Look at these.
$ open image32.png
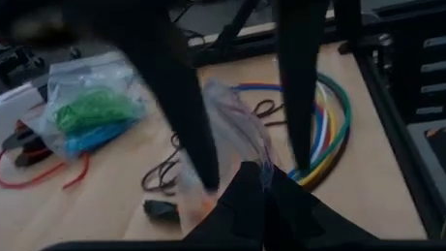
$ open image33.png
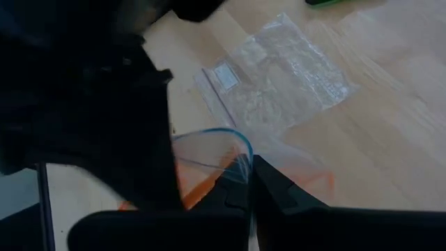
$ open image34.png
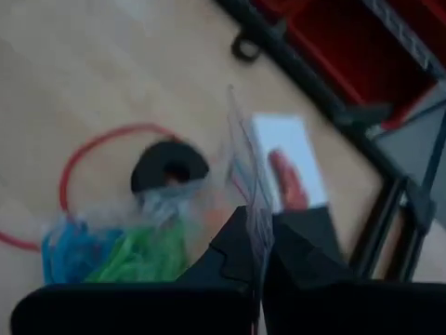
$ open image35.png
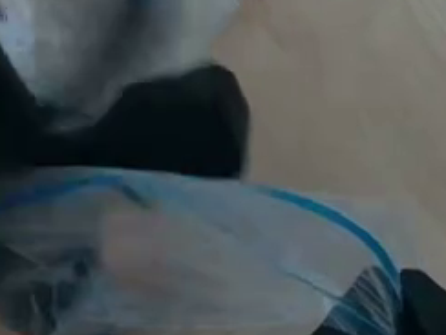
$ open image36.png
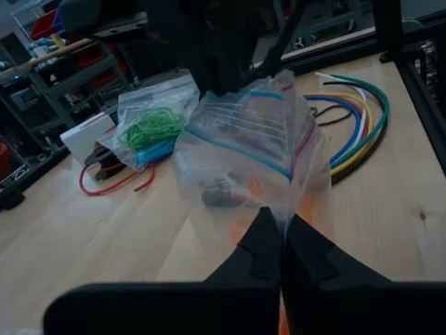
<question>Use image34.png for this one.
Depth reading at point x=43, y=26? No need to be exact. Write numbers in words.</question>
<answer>three hundred three millimetres</answer>
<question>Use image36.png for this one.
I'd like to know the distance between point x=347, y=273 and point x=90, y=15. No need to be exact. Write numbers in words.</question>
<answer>one hundred ninety-seven millimetres</answer>
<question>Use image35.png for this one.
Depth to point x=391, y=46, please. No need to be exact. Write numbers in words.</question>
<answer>three hundred one millimetres</answer>
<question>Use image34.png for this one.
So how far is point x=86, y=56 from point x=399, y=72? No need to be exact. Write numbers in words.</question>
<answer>one thousand two hundred four millimetres</answer>
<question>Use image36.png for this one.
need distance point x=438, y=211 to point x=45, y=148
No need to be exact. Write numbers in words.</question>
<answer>four thousand three hundred fifty-seven millimetres</answer>
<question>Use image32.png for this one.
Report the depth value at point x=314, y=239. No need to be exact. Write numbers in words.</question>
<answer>fifty-eight millimetres</answer>
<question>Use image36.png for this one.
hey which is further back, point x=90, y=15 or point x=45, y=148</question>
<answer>point x=45, y=148</answer>
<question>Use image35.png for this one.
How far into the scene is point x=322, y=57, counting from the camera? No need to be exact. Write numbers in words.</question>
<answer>three hundred nine millimetres</answer>
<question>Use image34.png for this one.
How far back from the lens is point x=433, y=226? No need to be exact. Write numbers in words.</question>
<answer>four hundred forty-three millimetres</answer>
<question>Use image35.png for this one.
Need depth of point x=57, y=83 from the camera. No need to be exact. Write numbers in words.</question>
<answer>three hundred forty-five millimetres</answer>
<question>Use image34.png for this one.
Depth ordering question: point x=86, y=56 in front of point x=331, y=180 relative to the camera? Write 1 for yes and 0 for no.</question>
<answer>1</answer>
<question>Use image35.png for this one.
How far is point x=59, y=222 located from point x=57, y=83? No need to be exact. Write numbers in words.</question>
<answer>one hundred forty millimetres</answer>
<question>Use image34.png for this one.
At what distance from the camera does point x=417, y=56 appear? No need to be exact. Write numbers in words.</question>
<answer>nine hundred forty-nine millimetres</answer>
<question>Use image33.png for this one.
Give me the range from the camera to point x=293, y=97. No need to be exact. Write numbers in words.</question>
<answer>two hundred ninety-one millimetres</answer>
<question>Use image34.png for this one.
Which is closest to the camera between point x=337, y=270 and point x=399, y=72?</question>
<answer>point x=337, y=270</answer>
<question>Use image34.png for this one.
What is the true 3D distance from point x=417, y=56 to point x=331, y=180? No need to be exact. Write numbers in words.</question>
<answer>eight hundred thirteen millimetres</answer>
